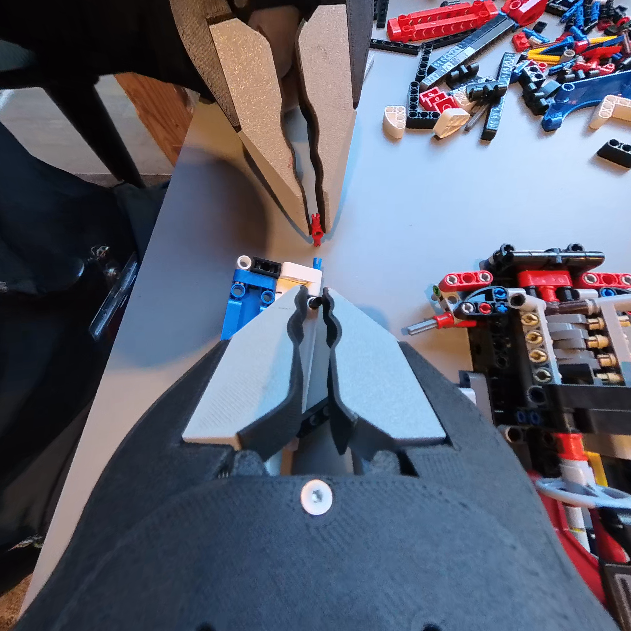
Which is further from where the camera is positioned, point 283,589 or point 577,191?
point 577,191

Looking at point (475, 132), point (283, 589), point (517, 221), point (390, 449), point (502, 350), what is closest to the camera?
point (283, 589)

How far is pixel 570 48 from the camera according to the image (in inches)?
8.04

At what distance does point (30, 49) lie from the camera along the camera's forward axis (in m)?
0.28

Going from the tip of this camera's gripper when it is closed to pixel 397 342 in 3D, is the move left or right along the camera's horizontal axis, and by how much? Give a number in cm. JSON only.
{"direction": "right", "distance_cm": 3.0}

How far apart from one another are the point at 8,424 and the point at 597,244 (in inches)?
16.09

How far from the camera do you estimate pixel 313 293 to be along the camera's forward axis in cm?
14.7

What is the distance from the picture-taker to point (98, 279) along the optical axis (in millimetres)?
226

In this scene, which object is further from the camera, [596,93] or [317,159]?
[596,93]

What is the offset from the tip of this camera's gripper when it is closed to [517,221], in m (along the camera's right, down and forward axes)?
(0.131, -0.047, 0.018)

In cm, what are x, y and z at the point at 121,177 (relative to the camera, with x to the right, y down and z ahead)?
(-36.8, -26.1, 50.3)

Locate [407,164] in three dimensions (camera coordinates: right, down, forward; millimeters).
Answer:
(66, -109, 192)

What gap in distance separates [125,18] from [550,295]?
0.36 metres

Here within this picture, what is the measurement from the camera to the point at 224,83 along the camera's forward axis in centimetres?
12.7

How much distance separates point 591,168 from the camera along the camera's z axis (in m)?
0.18

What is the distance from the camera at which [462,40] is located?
21.5 centimetres

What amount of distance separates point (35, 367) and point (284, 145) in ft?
0.77

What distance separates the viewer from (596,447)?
0.330ft

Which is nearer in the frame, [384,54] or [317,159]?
[317,159]

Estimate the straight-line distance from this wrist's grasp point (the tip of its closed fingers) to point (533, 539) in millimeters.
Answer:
125

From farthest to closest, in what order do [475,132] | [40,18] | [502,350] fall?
[40,18] → [475,132] → [502,350]

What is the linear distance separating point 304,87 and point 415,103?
114mm

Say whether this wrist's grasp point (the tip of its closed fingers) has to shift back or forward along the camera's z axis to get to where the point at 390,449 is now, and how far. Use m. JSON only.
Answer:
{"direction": "back", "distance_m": 0.090}

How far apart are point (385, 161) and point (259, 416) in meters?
0.20

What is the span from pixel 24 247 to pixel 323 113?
0.22 m

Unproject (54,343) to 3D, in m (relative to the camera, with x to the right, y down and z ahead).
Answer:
(-0.198, 0.022, 0.200)

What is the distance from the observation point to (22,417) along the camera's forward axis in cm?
19.5
